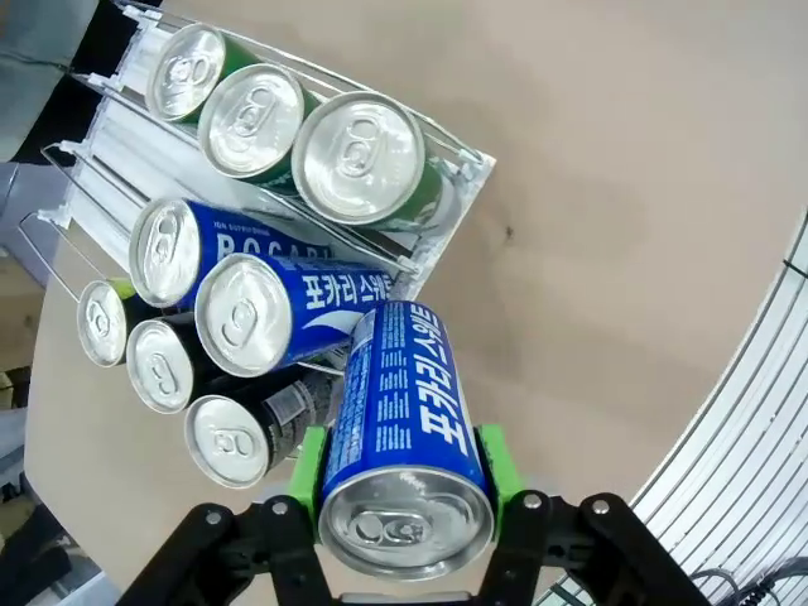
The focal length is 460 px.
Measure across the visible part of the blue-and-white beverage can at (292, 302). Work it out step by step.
Actual size ≈ 4.4 cm
Endpoints: (288, 364), (295, 259)
Size in pixels = √((295 − 288)² + (364 − 259)²) = 105 px
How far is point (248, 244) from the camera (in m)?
0.209
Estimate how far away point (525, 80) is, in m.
0.279
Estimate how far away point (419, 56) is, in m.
0.293
